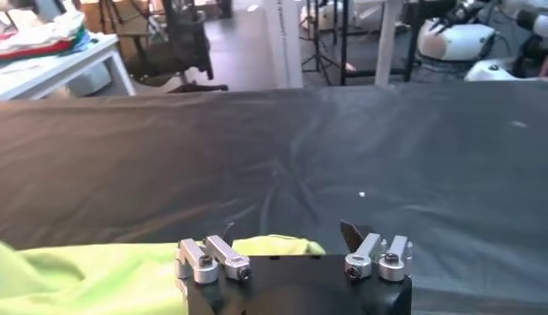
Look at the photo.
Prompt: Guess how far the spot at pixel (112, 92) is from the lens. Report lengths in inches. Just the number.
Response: 102.0

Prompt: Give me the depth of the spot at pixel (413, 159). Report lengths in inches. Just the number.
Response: 14.2

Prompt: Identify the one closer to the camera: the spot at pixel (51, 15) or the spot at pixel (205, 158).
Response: spot at pixel (205, 158)

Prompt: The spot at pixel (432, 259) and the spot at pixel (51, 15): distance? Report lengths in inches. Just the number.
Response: 125.6

